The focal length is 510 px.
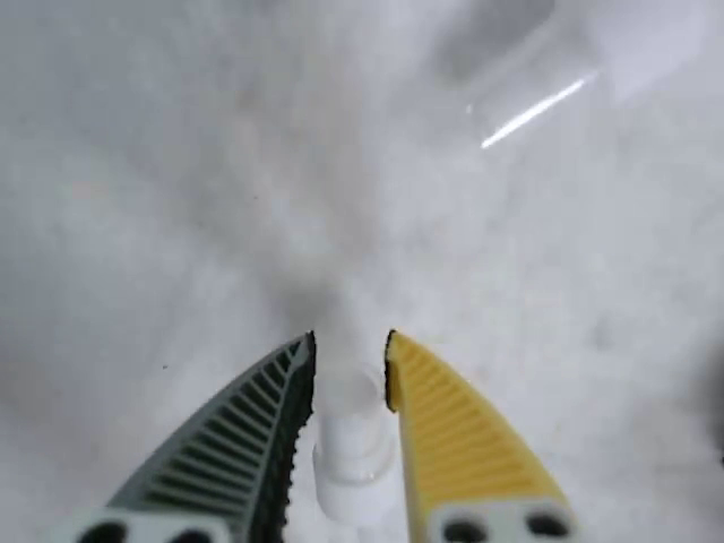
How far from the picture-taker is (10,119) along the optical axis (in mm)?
117

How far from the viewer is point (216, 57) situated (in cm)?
11.2

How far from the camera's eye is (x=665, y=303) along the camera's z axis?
0.144 metres

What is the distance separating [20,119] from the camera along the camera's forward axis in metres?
0.117

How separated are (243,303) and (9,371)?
0.247 ft

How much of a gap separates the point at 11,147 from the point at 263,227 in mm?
61

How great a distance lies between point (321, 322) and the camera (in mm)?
145

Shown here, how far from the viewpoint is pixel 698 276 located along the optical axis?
141mm

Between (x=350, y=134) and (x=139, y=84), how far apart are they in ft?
0.158

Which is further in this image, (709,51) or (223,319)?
(223,319)

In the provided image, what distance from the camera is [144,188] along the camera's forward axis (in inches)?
4.96

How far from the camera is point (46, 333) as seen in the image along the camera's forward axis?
14.6 cm

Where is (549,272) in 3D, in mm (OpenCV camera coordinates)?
(51, 0, 139)

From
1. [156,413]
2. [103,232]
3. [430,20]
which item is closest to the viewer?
[430,20]

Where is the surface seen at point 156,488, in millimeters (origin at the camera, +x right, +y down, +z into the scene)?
(-33, 35, 83)

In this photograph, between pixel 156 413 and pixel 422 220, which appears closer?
pixel 422 220

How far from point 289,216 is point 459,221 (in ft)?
0.144

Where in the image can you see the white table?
(137,170)
